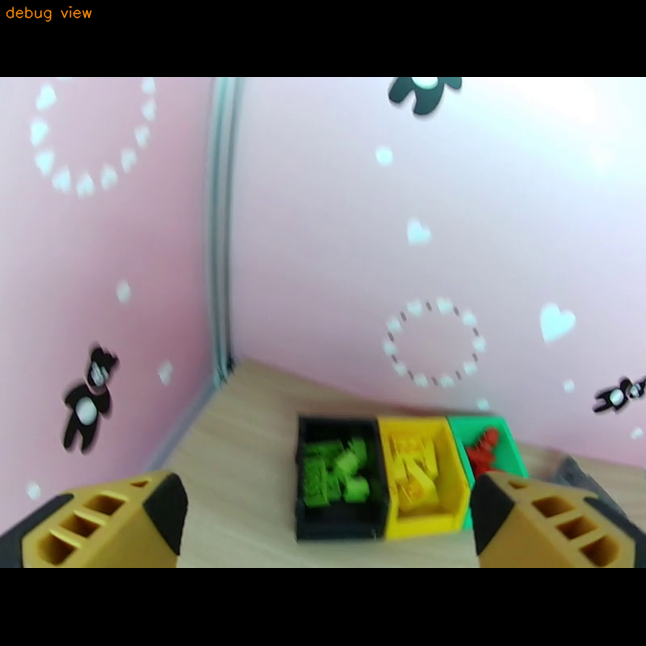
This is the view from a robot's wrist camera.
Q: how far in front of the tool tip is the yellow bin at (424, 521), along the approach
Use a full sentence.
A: The approach-axis offset between the TCP and the yellow bin at (424, 521) is 0.171 m.
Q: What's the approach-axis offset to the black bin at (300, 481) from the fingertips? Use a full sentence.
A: The along-axis distance from the fingertips to the black bin at (300, 481) works out to 0.210 m.
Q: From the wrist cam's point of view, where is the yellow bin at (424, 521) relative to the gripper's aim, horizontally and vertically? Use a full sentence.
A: The end effector points straight at the yellow bin at (424, 521) after shifting 0.134 m to the right and 0.331 m down.
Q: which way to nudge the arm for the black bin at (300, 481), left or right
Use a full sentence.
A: For alignment with the black bin at (300, 481), the direction of travel is left.
